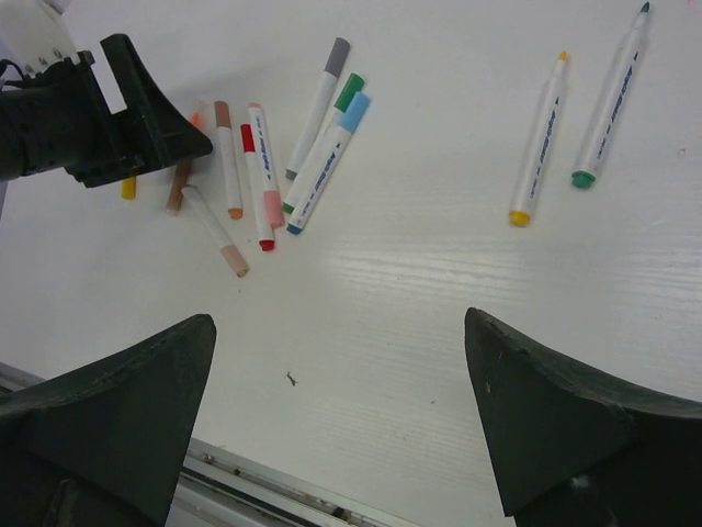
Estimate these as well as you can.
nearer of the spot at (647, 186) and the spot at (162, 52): The spot at (647, 186).
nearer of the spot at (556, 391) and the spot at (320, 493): The spot at (556, 391).
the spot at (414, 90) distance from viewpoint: 12.6 inches.
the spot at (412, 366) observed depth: 11.4 inches.
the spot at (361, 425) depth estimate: 11.9 inches.
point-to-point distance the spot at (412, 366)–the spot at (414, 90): 7.9 inches.
